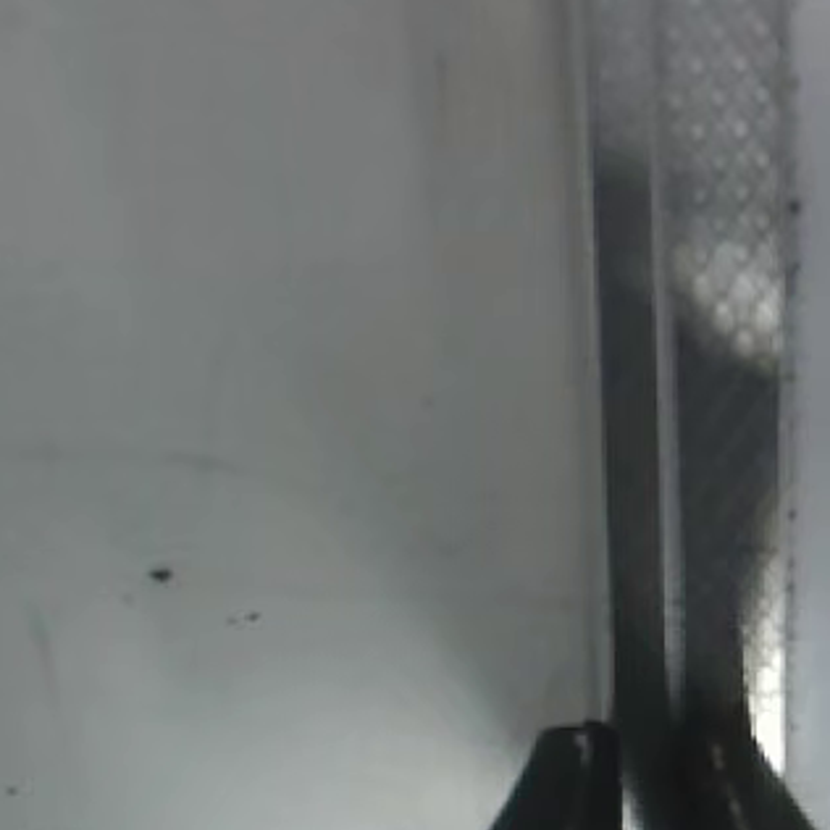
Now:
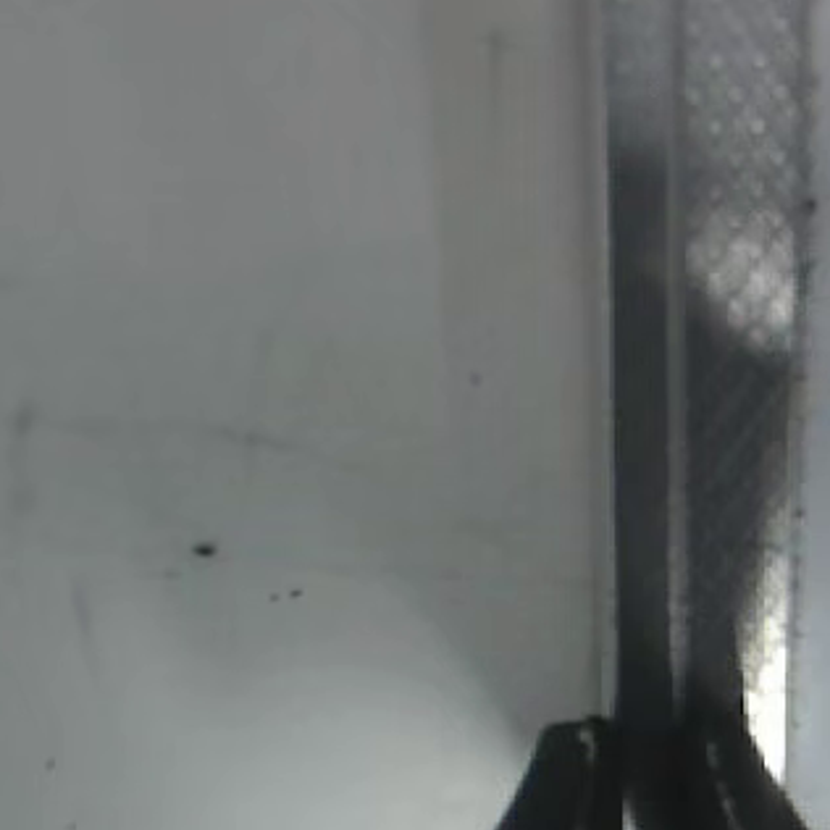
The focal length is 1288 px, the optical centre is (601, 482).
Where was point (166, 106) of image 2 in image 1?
[122, 112]
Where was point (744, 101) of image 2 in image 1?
[726, 104]
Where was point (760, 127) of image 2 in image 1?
[743, 130]
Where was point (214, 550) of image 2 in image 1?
[176, 573]
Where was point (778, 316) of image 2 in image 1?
[766, 318]
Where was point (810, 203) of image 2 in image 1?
[794, 205]
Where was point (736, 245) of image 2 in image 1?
[722, 248]
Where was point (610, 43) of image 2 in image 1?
[583, 45]
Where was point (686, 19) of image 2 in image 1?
[661, 21]
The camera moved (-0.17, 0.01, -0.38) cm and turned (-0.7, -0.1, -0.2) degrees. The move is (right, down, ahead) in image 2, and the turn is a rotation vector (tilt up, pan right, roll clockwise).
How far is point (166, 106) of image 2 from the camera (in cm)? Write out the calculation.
Same point in image 1: (122, 112)
Lens distortion: small
With the camera's turn undone = (122, 112) rotated by (0.7, 0.1, 0.2) degrees = (124, 93)
Disparity in x = 124 - 166 = -42 px
Pixels from centre = 124 - 601 = -477 px
Depth = (focal length · move right - pixels from centre · move ahead) / disparity = (1288 · (-0.17) - (-477) · (-0.38)) / (-42) = (-218.96 - 181.26) / (-42) = -400.22 / (-42) = 9.5 cm
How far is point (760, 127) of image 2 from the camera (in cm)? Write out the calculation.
Same point in image 1: (743, 130)
Lens distortion: small
With the camera's turn undone = (743, 130) rotated by (0.7, 0.1, 0.2) degrees = (747, 113)
Disparity in y = 113 - 127 = -14 px
Pixels from centre = 113 - 482 = -369 px
Depth = (focal length · move down - pixels from centre · move ahead) / disparity = (1288 · 0.01 - (-369) · (-0.38)) / (-14) = (12.88 - 140.22) / (-14) = -127.34 / (-14) = 9.1 cm
